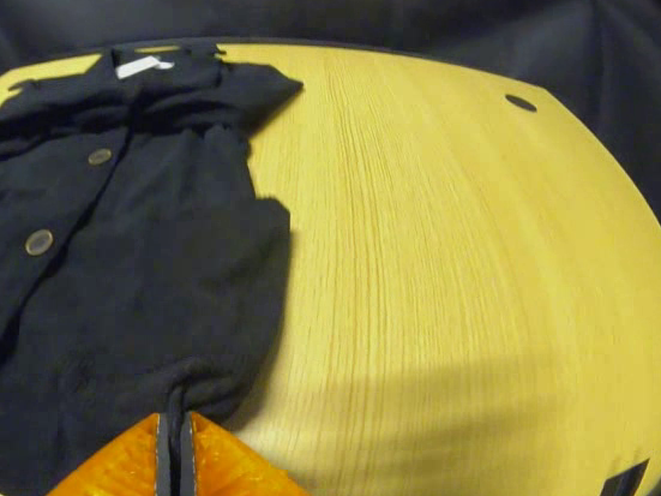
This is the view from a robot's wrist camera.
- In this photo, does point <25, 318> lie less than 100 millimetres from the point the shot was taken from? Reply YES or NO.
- NO.
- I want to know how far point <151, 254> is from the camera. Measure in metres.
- 0.214 metres.
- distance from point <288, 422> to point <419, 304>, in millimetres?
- 107 millimetres.
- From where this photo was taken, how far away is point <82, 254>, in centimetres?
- 20.7 centimetres.
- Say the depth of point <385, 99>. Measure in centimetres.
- 45.6 centimetres.
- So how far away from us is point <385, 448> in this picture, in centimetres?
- 16.2 centimetres.
